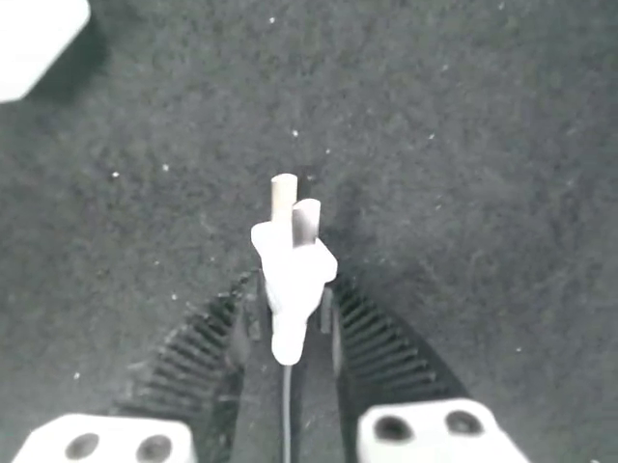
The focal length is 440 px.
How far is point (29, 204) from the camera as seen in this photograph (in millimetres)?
111

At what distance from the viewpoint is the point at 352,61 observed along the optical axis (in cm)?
10.0

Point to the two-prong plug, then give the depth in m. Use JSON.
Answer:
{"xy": [291, 261], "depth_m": 0.110}

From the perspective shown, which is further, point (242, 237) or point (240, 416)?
point (240, 416)

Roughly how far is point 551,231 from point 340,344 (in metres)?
0.065

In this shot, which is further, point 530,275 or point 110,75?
point 530,275

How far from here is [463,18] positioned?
97mm

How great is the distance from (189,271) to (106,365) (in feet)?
0.133

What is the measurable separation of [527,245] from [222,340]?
83 mm

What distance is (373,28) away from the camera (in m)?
0.097

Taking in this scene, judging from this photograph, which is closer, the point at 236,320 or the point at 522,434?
the point at 236,320

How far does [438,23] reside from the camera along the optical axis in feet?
0.319

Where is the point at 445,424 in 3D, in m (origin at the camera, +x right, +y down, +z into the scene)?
(0.024, 0.034, 0.076)

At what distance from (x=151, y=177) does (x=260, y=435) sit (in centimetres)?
8.8

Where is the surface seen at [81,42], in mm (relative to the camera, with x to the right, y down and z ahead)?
(-49, -40, 98)

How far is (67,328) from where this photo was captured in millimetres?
124

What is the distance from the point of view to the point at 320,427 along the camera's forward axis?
13.9 cm

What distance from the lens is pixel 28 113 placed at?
103 mm
